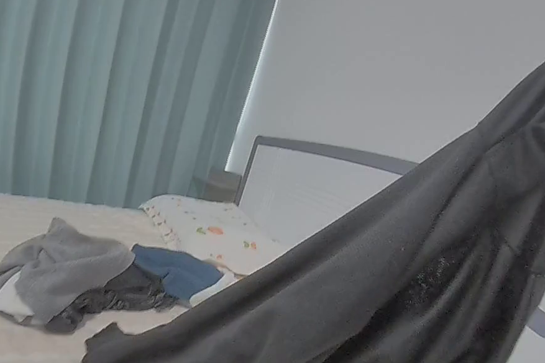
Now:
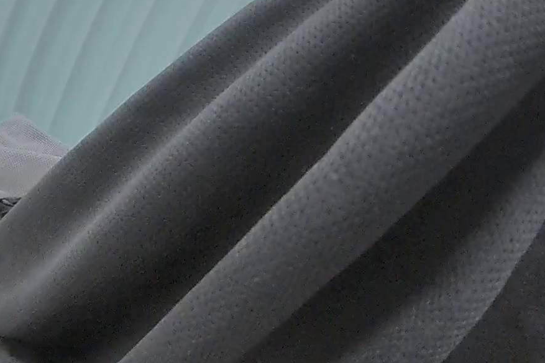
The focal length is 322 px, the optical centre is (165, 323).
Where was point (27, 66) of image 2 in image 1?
[17, 124]
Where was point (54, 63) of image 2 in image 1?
[41, 116]
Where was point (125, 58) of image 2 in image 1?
[105, 96]
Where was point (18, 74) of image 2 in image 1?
[11, 133]
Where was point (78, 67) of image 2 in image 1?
[65, 115]
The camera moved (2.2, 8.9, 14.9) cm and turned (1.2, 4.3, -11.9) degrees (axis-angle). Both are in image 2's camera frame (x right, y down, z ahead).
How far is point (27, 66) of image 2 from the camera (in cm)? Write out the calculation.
Match in image 1: (17, 124)
Lens distortion: too large to triangulate
Depth: about 114.3 cm
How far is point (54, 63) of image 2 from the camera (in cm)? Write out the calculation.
Match in image 1: (41, 116)
Lens distortion: too large to triangulate
Depth: about 116.0 cm
